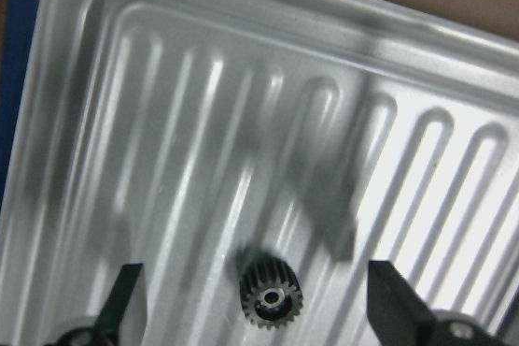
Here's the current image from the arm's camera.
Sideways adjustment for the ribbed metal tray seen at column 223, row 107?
Left by 0.5in.

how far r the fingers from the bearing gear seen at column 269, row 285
0.6in.

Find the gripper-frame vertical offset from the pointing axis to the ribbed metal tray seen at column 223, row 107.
Up by 2.6in.

